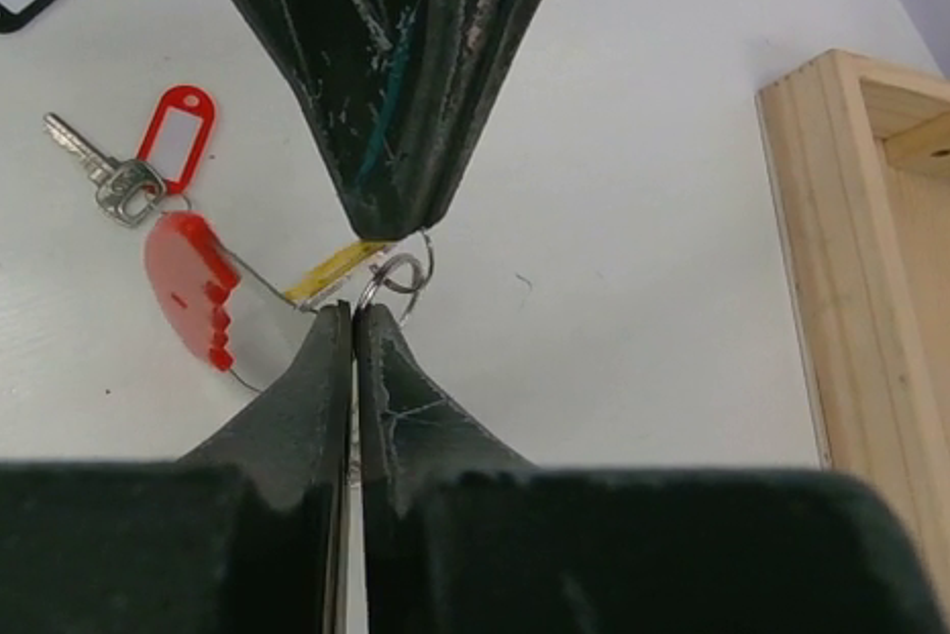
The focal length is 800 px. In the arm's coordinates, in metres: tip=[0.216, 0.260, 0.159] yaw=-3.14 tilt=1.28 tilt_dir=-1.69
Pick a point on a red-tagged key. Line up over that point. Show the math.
Red-tagged key: at (184, 119)
Going straight down, the gripper lands at: (196, 420)
Gap right in the image ≈ -0.015 m
Gap up in the image ≈ 0.114 m
Image right, in the arm's axes = (cos(yaw), sin(yaw)) = (cos(-3.14), sin(-3.14)) = (-1.000, -0.002)
Image up, in the arm's axes = (-sin(yaw), cos(yaw)) = (0.002, -1.000)
Move = gap right × image right + gap up × image up = -0.015 × (-1.000, -0.002) + 0.114 × (0.002, -1.000) = (0.015, -0.114) m
Target = tip + move = (0.216, 0.260) + (0.015, -0.114) = (0.231, 0.146) m
Length of the move = √(0.015² + (-0.114)²) = 0.115 m
Lined up before moving (within 0.02 m)? 0.115 ≥ 0.02, so no
